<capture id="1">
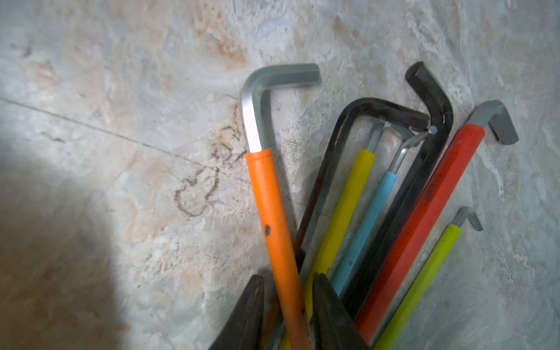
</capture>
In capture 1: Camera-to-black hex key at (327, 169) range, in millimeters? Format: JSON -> {"result_mm": 101}
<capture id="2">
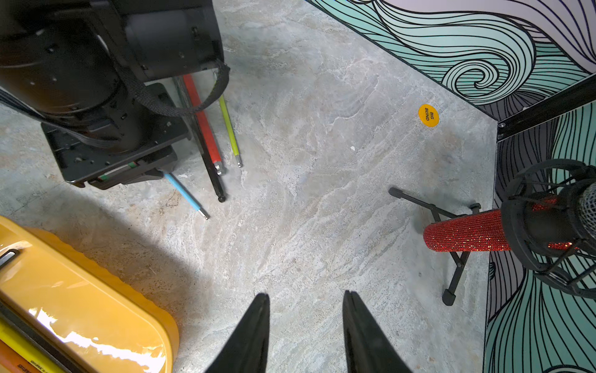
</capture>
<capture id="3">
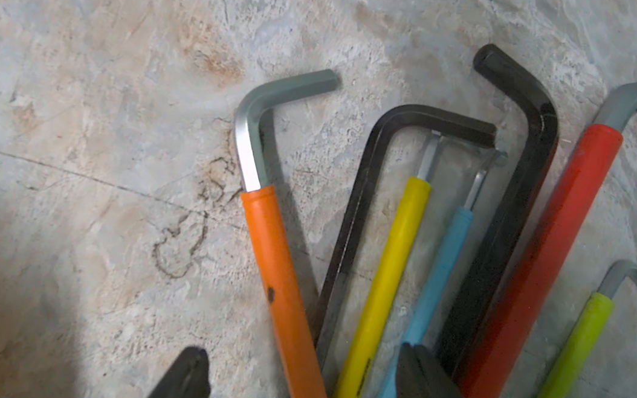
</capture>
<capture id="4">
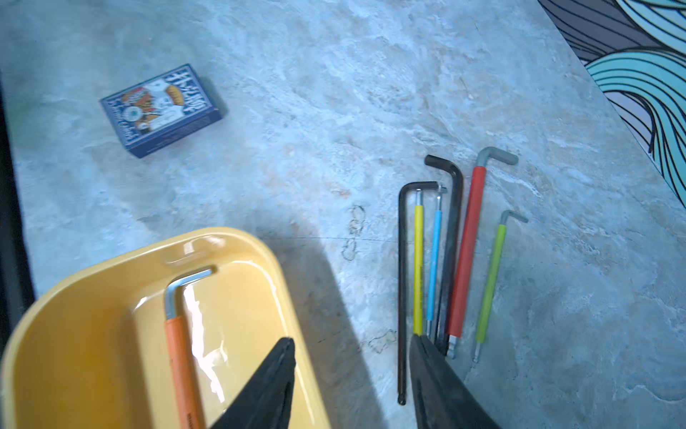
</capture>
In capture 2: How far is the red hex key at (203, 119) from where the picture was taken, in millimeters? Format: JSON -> {"result_mm": 313}
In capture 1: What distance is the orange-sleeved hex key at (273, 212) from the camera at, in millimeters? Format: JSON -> {"result_mm": 81}
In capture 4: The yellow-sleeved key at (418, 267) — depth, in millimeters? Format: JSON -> {"result_mm": 247}
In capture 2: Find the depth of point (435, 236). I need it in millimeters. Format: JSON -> {"result_mm": 310}
